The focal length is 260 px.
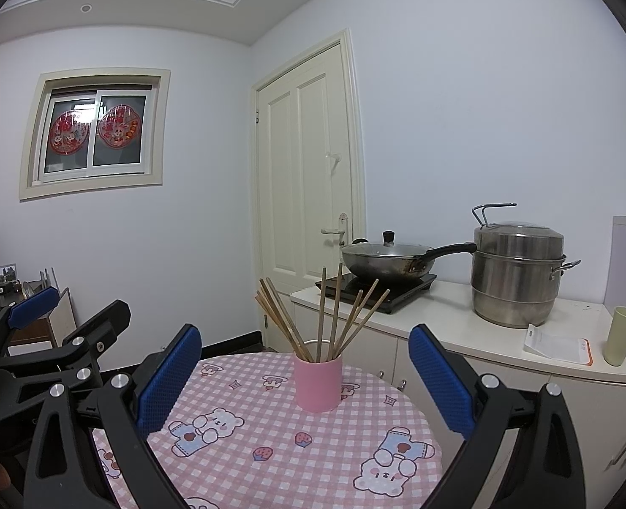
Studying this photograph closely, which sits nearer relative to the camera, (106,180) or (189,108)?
(106,180)

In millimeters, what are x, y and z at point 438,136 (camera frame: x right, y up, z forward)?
(483, 447, 843)

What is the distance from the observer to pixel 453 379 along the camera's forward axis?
7.7 centimetres

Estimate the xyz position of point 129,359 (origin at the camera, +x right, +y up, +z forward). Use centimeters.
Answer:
(-118.9, -69.5, 129.4)

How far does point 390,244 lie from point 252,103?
1.552 m

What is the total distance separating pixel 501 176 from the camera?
0.699 metres

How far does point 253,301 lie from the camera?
6.311 feet

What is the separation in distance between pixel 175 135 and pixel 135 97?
0.449 m

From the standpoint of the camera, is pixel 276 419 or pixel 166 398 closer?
pixel 166 398

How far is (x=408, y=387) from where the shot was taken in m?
0.537

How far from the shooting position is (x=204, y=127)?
60.27 inches

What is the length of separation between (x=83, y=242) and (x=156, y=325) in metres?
0.711

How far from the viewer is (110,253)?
1.209 metres

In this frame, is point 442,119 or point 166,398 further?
point 442,119

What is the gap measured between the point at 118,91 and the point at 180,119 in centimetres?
54.3

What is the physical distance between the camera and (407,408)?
0.369 m

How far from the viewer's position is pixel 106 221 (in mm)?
1180

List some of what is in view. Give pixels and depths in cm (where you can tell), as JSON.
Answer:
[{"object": "steel steamer pot", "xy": [516, 281], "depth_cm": 45.7}, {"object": "white counter", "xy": [495, 336], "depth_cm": 45.1}, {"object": "green cup", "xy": [621, 342]}, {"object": "closed door", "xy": [305, 187], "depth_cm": 142.2}, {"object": "lidded wok", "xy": [390, 259], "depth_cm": 69.1}]
